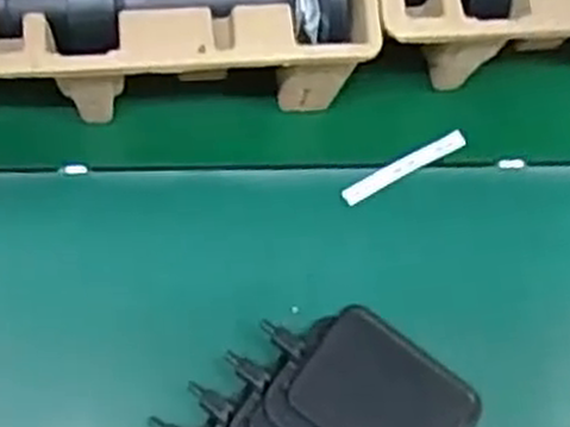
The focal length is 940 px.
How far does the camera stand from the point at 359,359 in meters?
0.545

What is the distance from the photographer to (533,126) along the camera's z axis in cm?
66.5

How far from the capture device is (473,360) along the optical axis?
2.143 feet

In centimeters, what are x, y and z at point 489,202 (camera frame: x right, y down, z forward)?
(14.1, -0.8, 65.5)

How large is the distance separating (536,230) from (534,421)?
129 millimetres

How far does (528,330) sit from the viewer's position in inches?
25.48

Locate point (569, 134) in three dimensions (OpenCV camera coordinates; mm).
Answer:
(199, -55, 662)

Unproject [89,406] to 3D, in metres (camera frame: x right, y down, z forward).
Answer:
(-0.118, 0.116, 0.572)

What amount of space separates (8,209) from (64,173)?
0.136 feet

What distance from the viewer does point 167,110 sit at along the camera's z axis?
25.35 inches

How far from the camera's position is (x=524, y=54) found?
63.7 cm

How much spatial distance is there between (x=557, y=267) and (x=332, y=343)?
19.1cm

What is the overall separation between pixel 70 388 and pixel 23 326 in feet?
0.155

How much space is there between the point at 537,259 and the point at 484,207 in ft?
0.164

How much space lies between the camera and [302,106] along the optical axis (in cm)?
59.0

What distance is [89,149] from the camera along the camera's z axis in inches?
24.82

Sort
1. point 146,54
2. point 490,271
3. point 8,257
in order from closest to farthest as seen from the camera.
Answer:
point 146,54 < point 8,257 < point 490,271

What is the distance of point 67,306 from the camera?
1.909 feet

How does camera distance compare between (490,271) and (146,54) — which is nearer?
(146,54)

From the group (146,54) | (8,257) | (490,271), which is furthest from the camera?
(490,271)

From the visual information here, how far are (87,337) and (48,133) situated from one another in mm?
137
